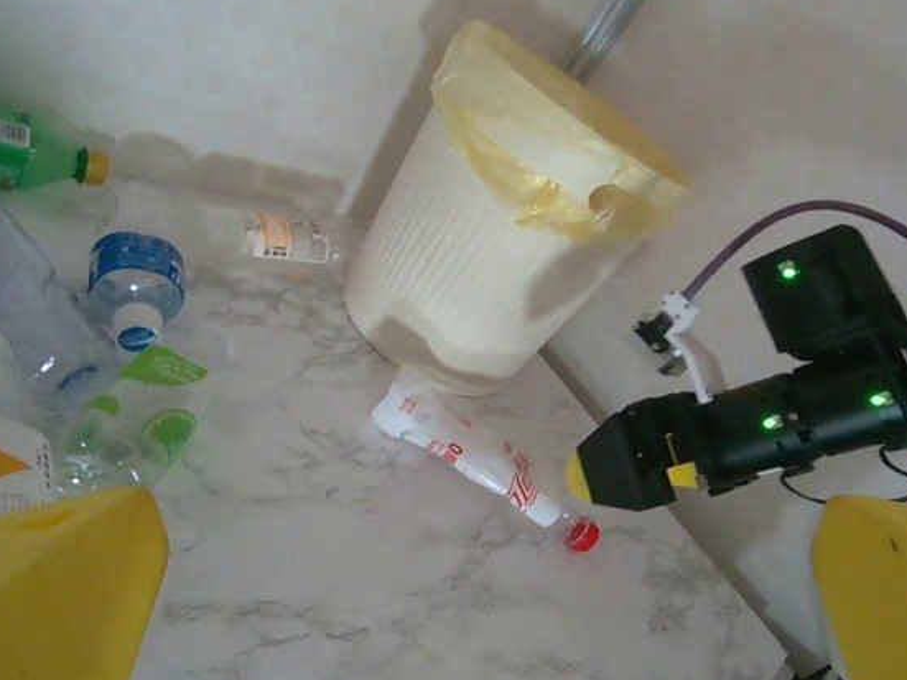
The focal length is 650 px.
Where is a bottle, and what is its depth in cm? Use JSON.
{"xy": [10, 147], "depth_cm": 49.1}
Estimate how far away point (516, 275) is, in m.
0.58
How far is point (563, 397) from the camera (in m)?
0.81
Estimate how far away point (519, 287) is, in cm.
58.8
